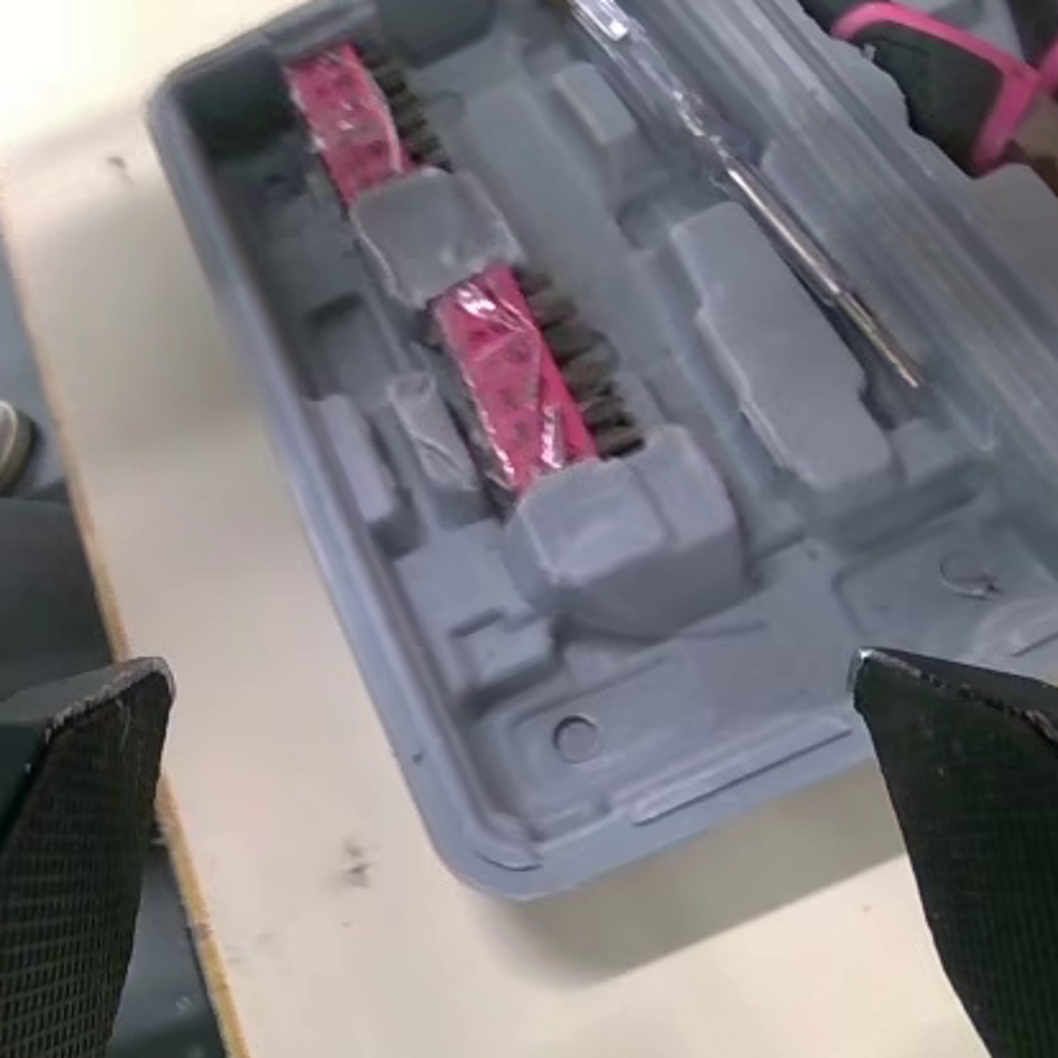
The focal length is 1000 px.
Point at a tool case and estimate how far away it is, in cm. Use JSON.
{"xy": [606, 645], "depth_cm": 16.9}
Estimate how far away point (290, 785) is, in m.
0.182
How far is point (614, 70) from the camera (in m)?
0.218
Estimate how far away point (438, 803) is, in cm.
15.9
